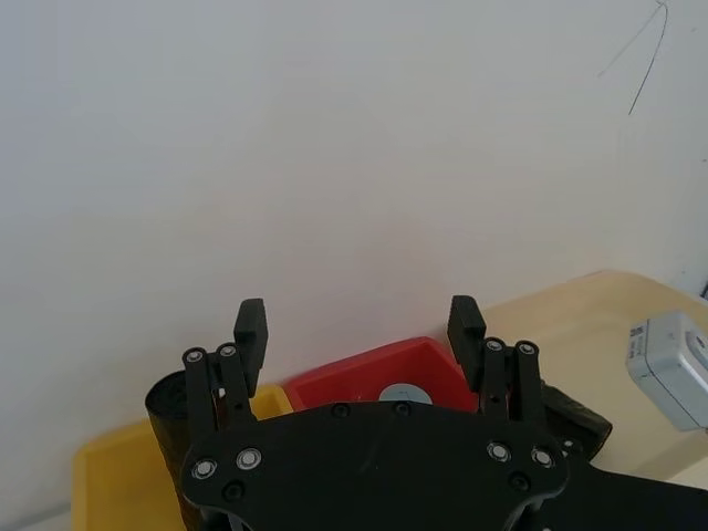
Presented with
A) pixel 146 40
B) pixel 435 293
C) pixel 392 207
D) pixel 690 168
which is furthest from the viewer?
pixel 690 168

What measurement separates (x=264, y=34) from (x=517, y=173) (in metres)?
0.297

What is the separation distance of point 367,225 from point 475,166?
0.126 metres

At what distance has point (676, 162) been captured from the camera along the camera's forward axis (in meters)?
0.589

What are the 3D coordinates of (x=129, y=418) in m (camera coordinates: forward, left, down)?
(0.383, 0.198, 0.134)

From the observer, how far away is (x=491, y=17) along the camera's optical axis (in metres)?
0.348

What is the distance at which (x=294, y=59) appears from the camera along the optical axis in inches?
11.72

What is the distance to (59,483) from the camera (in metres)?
0.382

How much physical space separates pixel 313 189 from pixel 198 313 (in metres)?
0.137

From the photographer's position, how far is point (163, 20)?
0.252 m

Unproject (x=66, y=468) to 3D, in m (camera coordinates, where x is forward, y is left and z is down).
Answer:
(0.378, 0.251, 0.177)

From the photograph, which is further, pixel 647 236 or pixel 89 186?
pixel 647 236

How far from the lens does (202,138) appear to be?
295mm

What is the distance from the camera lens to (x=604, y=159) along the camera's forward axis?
513 mm

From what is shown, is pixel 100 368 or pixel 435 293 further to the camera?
pixel 435 293

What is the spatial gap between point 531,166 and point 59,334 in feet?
1.496

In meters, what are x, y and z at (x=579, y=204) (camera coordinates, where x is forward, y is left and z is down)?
(0.537, -0.281, -0.079)

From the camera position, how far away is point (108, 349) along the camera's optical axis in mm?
328

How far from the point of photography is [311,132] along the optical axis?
0.330 metres

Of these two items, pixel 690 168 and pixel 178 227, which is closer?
pixel 178 227

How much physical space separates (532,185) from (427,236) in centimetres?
14.1

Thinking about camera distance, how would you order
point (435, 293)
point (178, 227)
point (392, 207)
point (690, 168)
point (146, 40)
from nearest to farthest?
point (146, 40) → point (178, 227) → point (392, 207) → point (435, 293) → point (690, 168)

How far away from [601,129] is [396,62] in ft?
0.932
